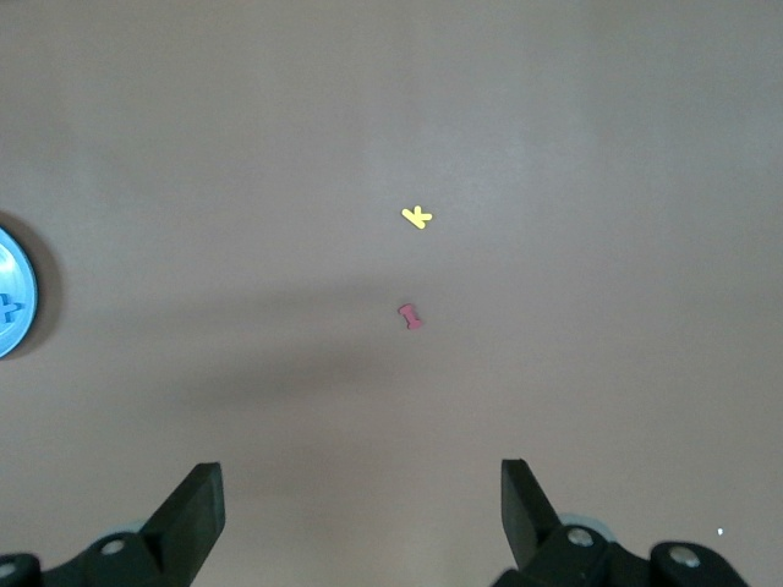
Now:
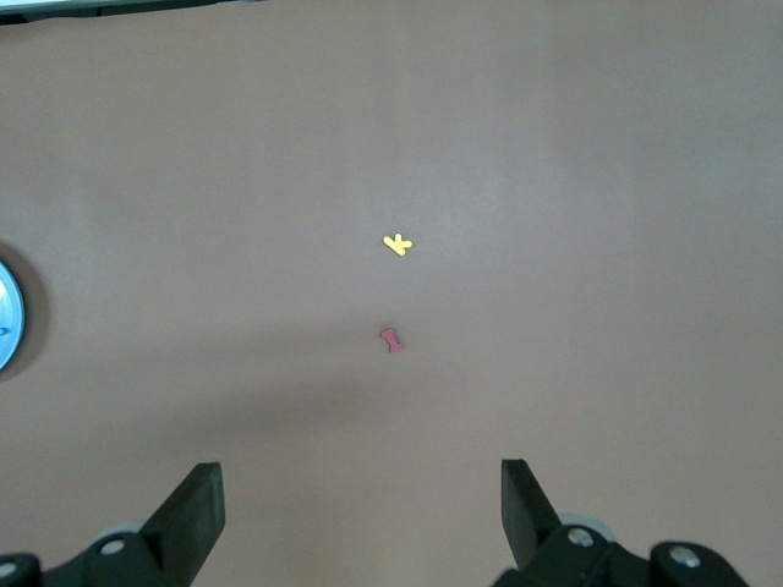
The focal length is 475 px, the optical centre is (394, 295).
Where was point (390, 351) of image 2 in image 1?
[409, 328]
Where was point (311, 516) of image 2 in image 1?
[328, 491]
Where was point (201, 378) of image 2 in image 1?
[216, 354]
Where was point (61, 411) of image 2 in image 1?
[78, 386]
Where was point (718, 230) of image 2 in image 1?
[759, 201]
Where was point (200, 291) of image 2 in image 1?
[212, 266]
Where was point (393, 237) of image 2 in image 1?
[412, 210]
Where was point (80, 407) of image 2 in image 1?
[96, 382]
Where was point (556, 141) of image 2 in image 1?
[587, 105]
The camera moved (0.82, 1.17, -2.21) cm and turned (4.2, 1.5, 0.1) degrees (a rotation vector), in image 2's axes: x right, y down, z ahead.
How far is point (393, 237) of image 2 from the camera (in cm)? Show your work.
Match in image 1: (412, 210)
Lens distortion: small
Corrected for the turn = (412, 210) rotated by (-4.2, -1.5, -0.1) degrees = (399, 246)
Parallax in y = 246 − 237 = 9 px, too small to triangulate
Estimated depth ≈ 61.9 cm
